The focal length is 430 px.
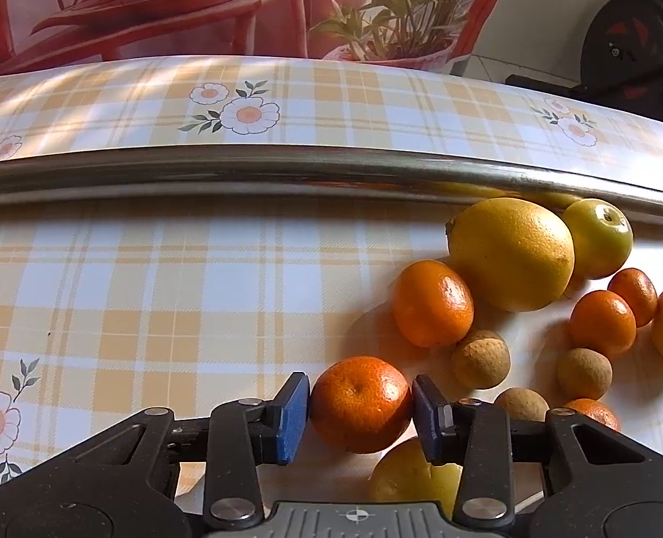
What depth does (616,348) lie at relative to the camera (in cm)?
18.1

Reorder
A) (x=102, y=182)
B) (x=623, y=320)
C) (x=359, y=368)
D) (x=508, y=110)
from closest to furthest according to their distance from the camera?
(x=359, y=368) → (x=623, y=320) → (x=102, y=182) → (x=508, y=110)

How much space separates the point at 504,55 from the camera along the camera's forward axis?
121.4 cm

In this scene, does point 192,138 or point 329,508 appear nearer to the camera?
point 329,508

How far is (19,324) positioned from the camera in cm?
17.2

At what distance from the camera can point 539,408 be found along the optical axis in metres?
0.16

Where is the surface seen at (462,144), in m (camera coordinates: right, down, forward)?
(0.089, -0.086, 0.274)

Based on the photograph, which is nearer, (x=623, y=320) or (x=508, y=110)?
(x=623, y=320)

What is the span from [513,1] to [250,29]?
984 mm

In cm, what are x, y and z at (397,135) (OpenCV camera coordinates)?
(4.2, -8.8, 26.9)

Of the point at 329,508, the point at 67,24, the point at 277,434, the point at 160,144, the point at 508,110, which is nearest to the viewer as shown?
the point at 329,508

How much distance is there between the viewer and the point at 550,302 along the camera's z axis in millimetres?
185

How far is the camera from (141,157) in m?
0.20

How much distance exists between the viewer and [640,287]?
0.19m

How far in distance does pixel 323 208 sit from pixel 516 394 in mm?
135

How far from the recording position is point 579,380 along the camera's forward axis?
173mm

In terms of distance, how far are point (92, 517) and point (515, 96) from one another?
0.39 m

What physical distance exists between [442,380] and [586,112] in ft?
1.04

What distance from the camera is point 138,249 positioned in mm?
202

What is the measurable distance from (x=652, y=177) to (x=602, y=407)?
0.26m

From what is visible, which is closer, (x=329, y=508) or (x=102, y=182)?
(x=329, y=508)

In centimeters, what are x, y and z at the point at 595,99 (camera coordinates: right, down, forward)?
(78.0, -51.8, 102.8)
